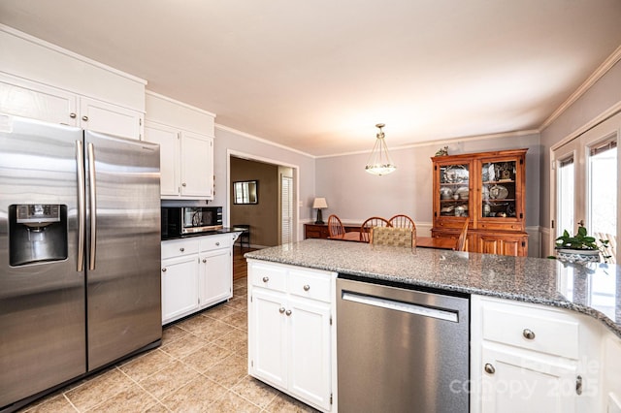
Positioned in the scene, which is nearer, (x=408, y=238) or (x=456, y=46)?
(x=456, y=46)

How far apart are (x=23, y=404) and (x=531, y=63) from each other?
14.4 feet

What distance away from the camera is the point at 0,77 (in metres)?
1.70

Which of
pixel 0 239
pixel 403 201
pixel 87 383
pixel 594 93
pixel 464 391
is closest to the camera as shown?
pixel 464 391

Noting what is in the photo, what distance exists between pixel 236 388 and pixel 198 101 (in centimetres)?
281

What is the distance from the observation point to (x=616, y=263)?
2.05 metres

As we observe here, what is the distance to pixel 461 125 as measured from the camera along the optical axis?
152 inches

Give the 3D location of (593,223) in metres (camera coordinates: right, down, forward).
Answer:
(2.69, 0.16, 2.47)

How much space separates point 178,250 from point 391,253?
6.93 ft

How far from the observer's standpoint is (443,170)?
4398mm

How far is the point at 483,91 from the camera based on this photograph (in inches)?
107

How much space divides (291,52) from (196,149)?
1.78 metres

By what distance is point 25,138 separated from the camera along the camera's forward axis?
1.58 m

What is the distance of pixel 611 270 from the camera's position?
1.41 metres

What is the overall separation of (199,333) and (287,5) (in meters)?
2.82

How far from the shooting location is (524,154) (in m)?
3.83

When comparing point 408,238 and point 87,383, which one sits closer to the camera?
point 87,383

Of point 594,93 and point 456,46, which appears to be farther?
point 594,93

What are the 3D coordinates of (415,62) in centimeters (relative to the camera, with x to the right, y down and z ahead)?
(87, -119, 215)

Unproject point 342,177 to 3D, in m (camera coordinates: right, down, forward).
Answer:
(0.71, -0.65, 5.89)

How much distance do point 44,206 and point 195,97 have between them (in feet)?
5.71

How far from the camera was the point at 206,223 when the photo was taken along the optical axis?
10.3ft

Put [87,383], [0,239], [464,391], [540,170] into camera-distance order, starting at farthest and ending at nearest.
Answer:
[540,170], [87,383], [0,239], [464,391]
